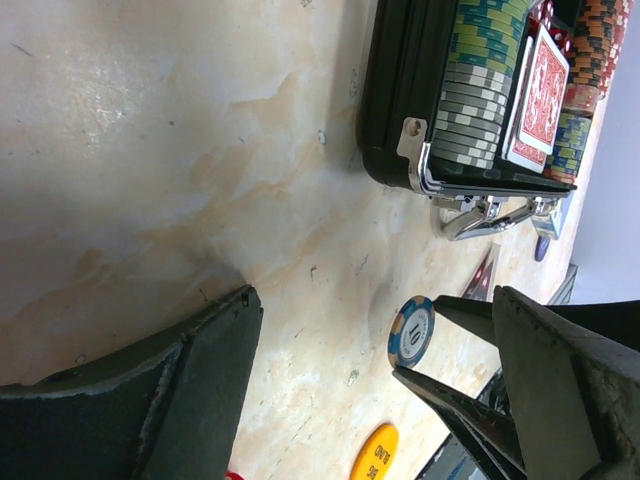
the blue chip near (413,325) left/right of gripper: Right.
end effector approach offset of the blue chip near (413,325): 0.026m.
